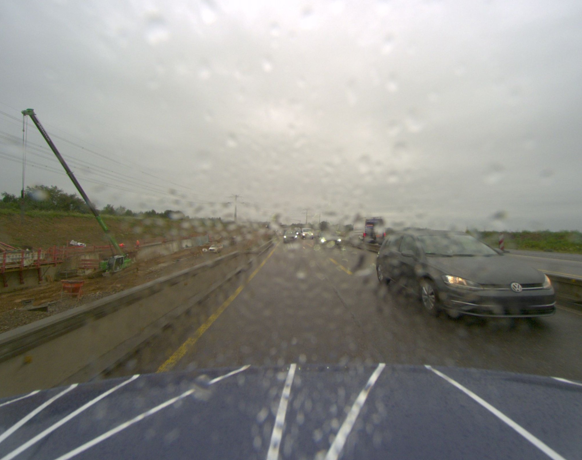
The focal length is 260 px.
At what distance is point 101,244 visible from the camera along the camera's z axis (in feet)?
153

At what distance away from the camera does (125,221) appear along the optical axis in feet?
207

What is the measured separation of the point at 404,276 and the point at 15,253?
4458 cm

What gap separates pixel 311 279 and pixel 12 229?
47.7 metres

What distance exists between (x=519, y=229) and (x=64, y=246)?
51931 mm

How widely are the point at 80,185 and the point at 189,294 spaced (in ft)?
103

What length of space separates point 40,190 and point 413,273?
81.4 metres

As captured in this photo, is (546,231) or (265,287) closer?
(265,287)

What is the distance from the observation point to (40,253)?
30.4 meters

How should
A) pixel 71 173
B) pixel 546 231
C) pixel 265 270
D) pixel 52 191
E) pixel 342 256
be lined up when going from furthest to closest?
pixel 52 191
pixel 71 173
pixel 546 231
pixel 342 256
pixel 265 270

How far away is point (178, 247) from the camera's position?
7150 cm

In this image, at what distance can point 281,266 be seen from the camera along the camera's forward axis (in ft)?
39.9

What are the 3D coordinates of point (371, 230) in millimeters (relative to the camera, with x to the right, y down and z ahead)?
(6544, 54, 20893)

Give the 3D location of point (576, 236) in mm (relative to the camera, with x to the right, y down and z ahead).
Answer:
(22140, 537, 19906)

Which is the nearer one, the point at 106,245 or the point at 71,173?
the point at 71,173

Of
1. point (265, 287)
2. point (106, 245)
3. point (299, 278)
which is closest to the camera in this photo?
point (265, 287)

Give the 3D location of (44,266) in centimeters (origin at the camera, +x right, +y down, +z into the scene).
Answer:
(-2874, 426, 3109)

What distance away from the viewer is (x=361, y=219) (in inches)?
939

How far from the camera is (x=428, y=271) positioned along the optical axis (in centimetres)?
466

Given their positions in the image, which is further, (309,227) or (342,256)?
(309,227)

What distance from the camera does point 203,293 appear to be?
6.13 metres

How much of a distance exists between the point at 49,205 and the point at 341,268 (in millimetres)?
70908

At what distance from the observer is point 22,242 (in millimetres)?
35044
